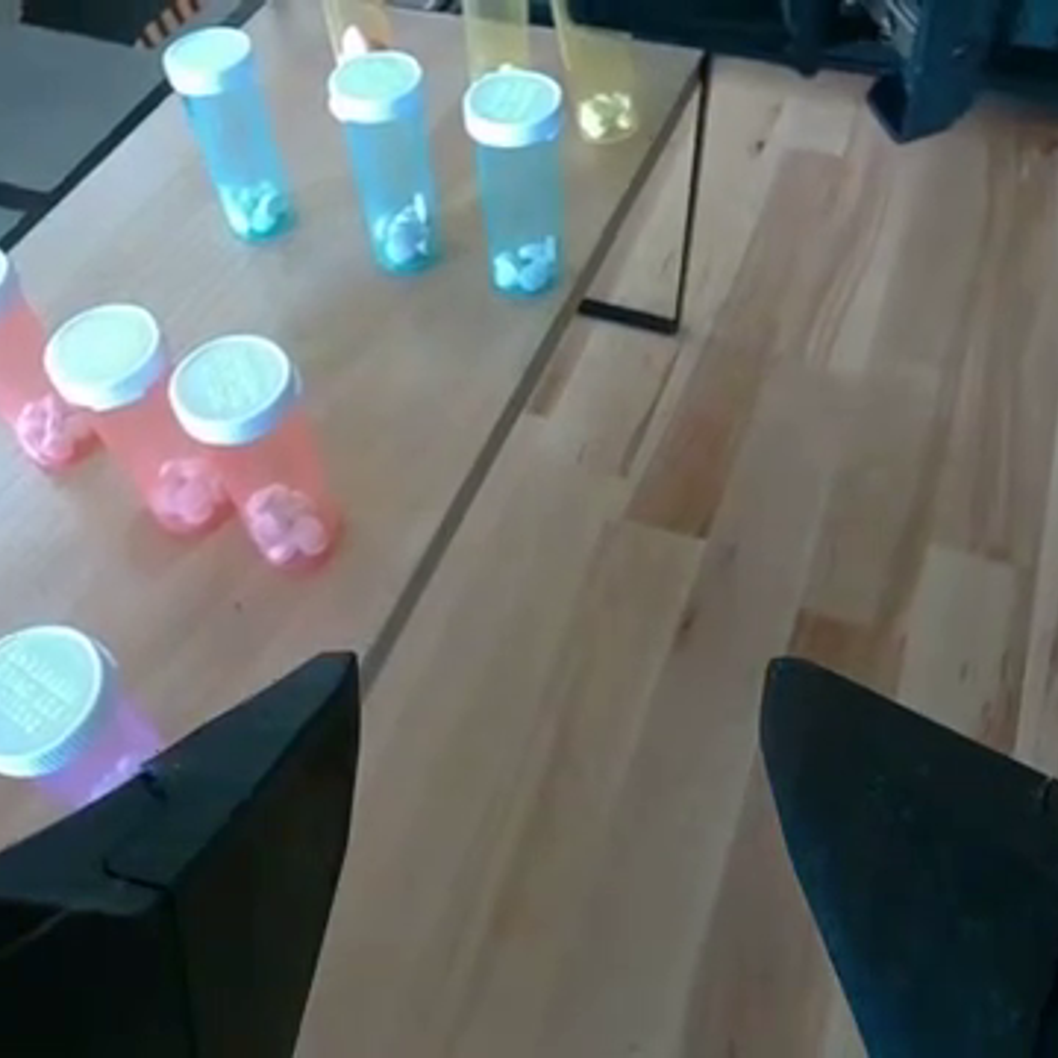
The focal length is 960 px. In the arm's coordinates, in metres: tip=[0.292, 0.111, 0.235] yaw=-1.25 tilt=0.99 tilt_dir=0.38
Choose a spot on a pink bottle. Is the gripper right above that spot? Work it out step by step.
Pink bottle: at (236, 380)
Going straight down, the gripper lands at: (597, 1044)
Error right in the image ≈ -0.069 m
Error up in the image ≈ 0.097 m
Image right, in the arm's axes = (cos(yaw), sin(yaw)) = (cos(-1.25), sin(-1.25)) = (0.315, -0.949)
Image up, in the arm's axes = (-sin(yaw), cos(yaw)) = (0.949, 0.315)
Move = error right × image right + error up × image up = -0.069 × (0.315, -0.949) + 0.097 × (0.949, 0.315) = (0.070, 0.096) m
New position = tip + move = (0.292, 0.111) + (0.070, 0.096) = (0.362, 0.207) m
Length of the move = √(0.070² + 0.096²) = 0.119 m
Lined up (within 0.02 m)? 0.119 ≥ 0.02, so no
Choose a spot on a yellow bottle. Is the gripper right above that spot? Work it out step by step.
Yellow bottle: at (595, 54)
Going straight down, the gripper lands at: (597, 1044)
Error right in the image ≈ 0.020 m
Error up in the image ≈ 0.303 m
Image right, in the arm's axes = (cos(yaw), sin(yaw)) = (cos(-1.25), sin(-1.25)) = (0.315, -0.949)
Image up, in the arm's axes = (-sin(yaw), cos(yaw)) = (0.949, 0.315)
Move = error right × image right + error up × image up = 0.020 × (0.315, -0.949) + 0.303 × (0.949, 0.315) = (0.294, 0.076) m
New position = tip + move = (0.292, 0.111) + (0.294, 0.076) = (0.586, 0.187) m
Length of the move = √(0.294² + 0.076²) = 0.304 m
Lined up (within 0.02 m)? 0.304 ≥ 0.02, so no
